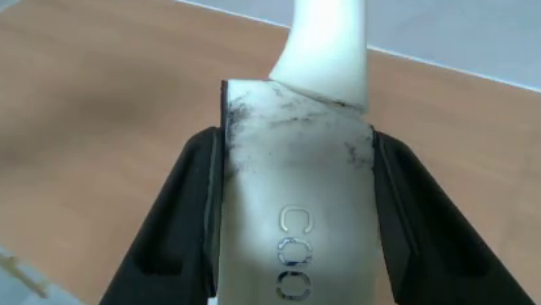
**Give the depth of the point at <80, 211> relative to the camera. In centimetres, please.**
roughly 60.2 centimetres

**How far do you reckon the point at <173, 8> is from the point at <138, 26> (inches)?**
roughly 3.4 inches

